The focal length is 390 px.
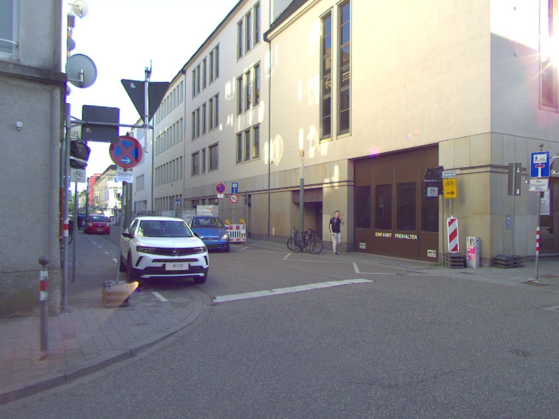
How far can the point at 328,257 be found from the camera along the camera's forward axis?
1363 cm

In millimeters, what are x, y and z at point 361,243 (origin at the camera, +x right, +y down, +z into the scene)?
(3658, 1470, 17329)

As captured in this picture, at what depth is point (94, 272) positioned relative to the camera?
9836mm

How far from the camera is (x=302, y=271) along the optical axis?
33.9 ft

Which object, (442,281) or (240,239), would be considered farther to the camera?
(240,239)

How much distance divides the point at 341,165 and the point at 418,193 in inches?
165

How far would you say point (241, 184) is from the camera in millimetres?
27481

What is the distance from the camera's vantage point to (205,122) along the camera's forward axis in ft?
112

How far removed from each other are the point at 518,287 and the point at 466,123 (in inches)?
249

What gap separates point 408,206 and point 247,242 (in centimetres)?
1032

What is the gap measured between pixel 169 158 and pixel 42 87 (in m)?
41.4

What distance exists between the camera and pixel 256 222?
82.7 ft

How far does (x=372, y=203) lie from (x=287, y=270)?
7.64m

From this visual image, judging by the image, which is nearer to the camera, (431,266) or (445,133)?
(431,266)

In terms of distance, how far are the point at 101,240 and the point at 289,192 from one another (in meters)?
10.5

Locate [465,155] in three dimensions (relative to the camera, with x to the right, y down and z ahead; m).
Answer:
(5.97, -1.68, 12.45)

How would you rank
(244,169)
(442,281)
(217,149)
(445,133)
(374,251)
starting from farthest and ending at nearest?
(217,149) > (244,169) > (374,251) > (445,133) > (442,281)

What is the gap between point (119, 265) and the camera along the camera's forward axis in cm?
1075

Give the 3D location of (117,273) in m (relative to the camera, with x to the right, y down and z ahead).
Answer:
(-4.17, 1.57, 9.86)

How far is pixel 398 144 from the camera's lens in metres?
14.9

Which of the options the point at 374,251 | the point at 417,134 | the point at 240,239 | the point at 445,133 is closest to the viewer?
the point at 445,133

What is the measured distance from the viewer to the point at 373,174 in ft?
55.0

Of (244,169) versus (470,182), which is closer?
(470,182)
